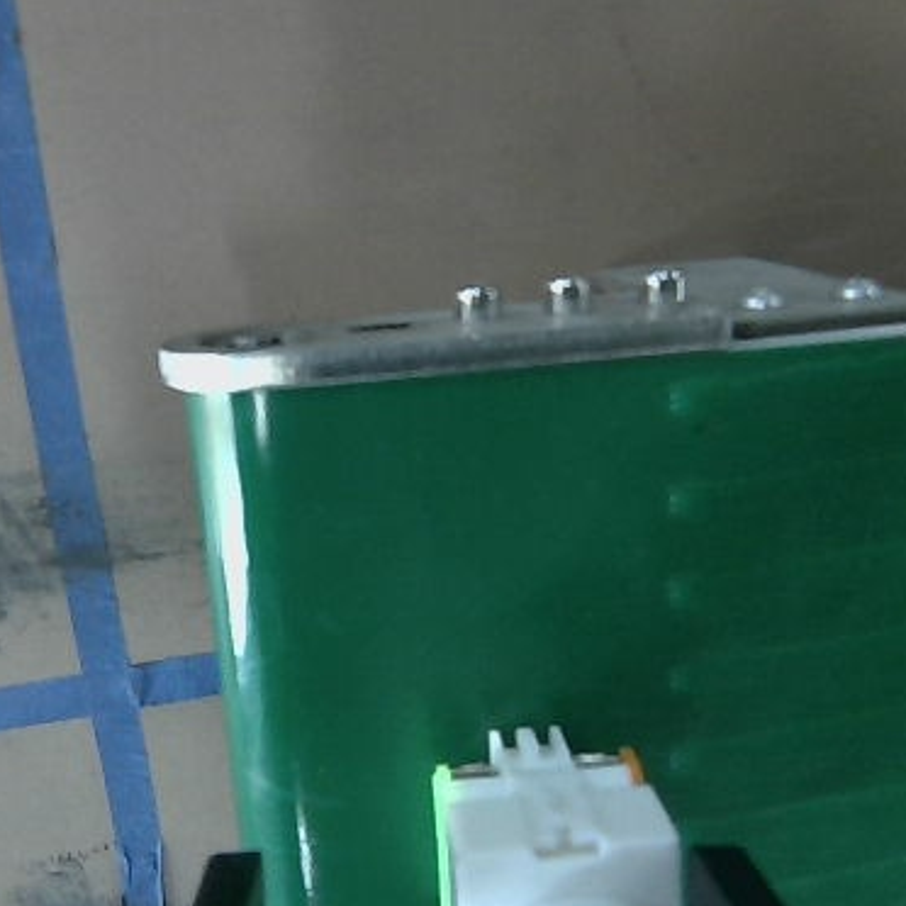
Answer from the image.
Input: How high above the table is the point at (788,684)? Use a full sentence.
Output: The point at (788,684) is 69 millimetres above the table.
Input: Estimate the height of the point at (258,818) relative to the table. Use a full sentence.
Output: The point at (258,818) is 70 millimetres above the table.
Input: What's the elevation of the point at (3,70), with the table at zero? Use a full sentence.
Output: Measured up from the table, the point at (3,70) is at 0 millimetres.
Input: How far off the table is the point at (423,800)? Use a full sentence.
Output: Measured up from the table, the point at (423,800) is at 71 millimetres.
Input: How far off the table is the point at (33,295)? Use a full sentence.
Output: Relative to the table, the height of the point at (33,295) is 0 millimetres.
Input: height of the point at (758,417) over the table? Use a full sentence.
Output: Relative to the table, the height of the point at (758,417) is 69 millimetres.
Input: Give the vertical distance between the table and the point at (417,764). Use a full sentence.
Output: Measured up from the table, the point at (417,764) is at 71 millimetres.
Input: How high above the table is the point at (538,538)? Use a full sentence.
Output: The point at (538,538) is 70 millimetres above the table.
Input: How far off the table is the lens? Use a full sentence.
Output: The camera is 227 millimetres above the table.
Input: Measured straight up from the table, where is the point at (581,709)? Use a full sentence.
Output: Relative to the table, the height of the point at (581,709) is 70 millimetres.
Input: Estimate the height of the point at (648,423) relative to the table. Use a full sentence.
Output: Measured up from the table, the point at (648,423) is at 70 millimetres.
